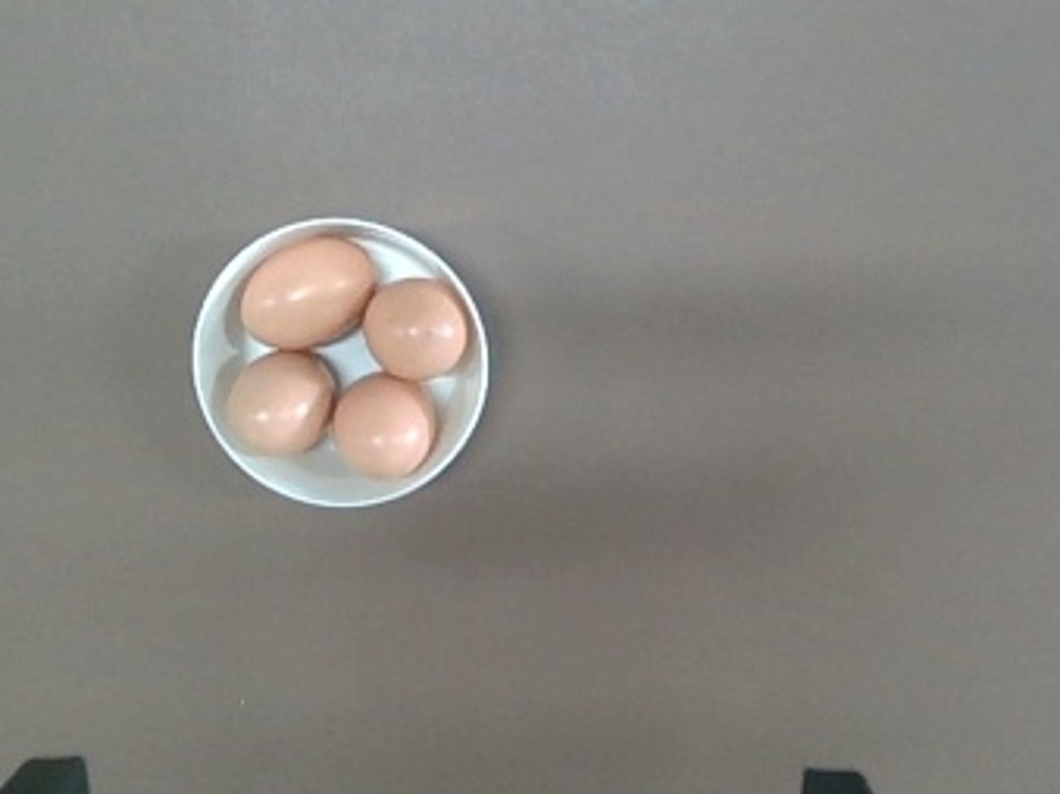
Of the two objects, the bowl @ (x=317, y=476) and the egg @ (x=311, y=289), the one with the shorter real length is the egg.
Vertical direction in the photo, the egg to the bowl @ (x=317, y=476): down.
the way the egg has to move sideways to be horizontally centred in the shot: right.
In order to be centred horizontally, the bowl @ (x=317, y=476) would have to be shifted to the right.
